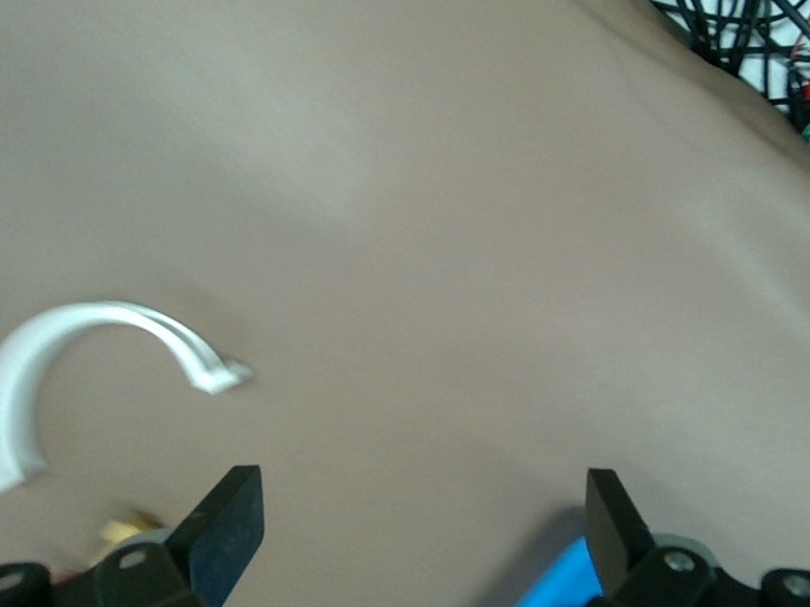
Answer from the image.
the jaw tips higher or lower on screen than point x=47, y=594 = Higher.
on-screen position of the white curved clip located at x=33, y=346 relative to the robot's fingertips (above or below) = Above.
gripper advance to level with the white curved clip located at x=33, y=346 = 23.2 centimeters.
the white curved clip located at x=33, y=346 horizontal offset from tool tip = Left: 29.9 centimeters.
